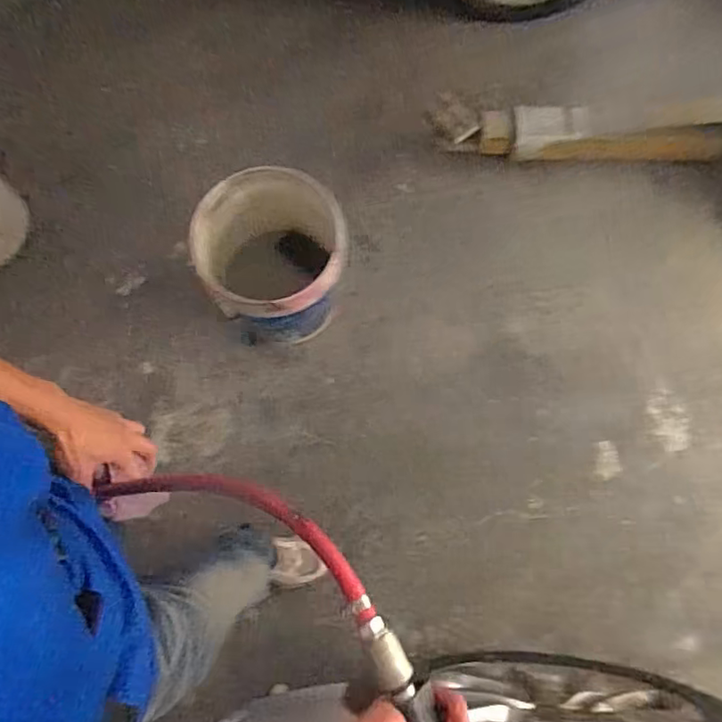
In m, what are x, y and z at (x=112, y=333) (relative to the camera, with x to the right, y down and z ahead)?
(-0.681, -0.075, 1.613)

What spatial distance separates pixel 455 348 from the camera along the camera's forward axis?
5.181 ft

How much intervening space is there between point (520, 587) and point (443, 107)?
125.4cm

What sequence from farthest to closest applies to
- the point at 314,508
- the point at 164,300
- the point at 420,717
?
the point at 164,300, the point at 314,508, the point at 420,717

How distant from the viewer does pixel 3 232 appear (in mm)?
1414

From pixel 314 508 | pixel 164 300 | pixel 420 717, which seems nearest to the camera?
pixel 420 717

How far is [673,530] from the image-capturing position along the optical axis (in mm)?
1435

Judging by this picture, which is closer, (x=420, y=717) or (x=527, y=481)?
(x=420, y=717)

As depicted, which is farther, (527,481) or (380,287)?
(380,287)

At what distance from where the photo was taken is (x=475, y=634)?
1319 millimetres

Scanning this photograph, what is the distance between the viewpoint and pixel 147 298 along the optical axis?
5.347 feet

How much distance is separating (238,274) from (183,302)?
0.553 ft

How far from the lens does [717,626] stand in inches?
54.08

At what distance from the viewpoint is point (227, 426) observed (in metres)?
1.51

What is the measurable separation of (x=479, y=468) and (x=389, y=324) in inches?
17.48

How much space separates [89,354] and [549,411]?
1.23m

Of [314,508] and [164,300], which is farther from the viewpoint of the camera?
[164,300]

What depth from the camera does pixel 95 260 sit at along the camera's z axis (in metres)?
1.66

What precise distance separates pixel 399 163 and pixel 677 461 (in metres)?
1.07

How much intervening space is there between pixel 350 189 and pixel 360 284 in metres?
0.27

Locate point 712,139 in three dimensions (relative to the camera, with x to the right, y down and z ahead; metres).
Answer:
(0.954, -0.601, 1.594)

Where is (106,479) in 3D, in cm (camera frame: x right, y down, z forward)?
(-28.0, 13.1, 64.7)

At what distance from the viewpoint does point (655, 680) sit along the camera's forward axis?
1.16 metres
